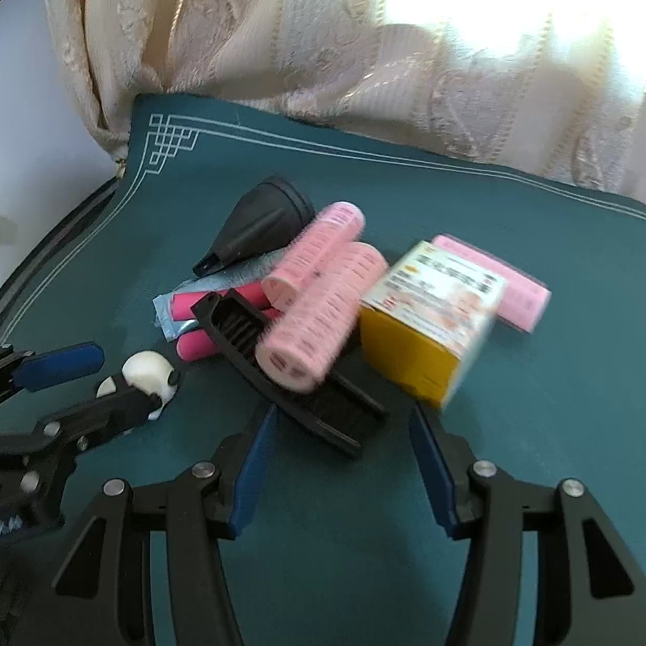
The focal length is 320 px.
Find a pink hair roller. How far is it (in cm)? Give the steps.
Location: (317, 315)
Edge pixels: (296, 298), (351, 330)
Span in pixels = sqrt((351 - 296)**2 + (330 - 298)**2) = 64 px
True span ~ 2.4 cm
Distance from the camera = focal length * true span / span in pixels = 320 * 2.4 / 64 = 12.0 cm
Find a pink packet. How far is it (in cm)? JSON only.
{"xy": [515, 285], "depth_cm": 14.3}
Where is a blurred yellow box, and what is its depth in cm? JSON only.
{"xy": [421, 326], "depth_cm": 10.7}
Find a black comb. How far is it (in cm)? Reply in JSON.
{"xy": [317, 408], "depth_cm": 11.9}
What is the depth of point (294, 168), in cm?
30.1
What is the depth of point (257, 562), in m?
0.09
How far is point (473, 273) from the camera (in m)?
0.12
